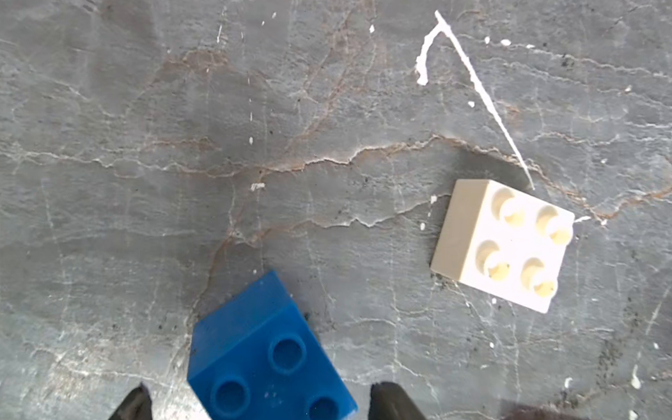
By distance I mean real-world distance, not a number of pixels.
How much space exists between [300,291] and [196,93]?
7.1cm

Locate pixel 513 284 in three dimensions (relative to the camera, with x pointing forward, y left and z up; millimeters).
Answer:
(147, -53, -21)

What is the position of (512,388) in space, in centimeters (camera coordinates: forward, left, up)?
(17.2, -6.1, -5.9)

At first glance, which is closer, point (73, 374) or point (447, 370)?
point (73, 374)

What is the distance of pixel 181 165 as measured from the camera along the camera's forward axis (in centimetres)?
13.3

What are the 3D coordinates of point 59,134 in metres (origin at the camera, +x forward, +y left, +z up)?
(0.121, 0.088, 0.022)

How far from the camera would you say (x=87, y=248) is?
0.126 metres

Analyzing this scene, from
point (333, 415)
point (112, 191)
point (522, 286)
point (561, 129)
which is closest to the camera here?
point (333, 415)

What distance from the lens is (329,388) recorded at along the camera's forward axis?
10.6 centimetres

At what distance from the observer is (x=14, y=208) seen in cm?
11.9

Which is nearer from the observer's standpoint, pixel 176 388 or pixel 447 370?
pixel 176 388

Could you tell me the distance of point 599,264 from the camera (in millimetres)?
180

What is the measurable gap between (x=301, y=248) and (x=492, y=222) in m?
0.060

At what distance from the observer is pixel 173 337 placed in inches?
5.33

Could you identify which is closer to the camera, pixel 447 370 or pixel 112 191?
pixel 112 191

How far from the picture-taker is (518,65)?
0.166 m

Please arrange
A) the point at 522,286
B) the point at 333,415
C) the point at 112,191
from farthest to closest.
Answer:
the point at 522,286 → the point at 112,191 → the point at 333,415

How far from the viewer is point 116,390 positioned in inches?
5.16

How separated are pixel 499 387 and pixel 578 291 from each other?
0.045 m

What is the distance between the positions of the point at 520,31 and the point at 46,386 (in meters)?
0.197

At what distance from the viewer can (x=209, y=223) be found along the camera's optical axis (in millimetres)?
137

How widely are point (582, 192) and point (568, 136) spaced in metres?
0.020
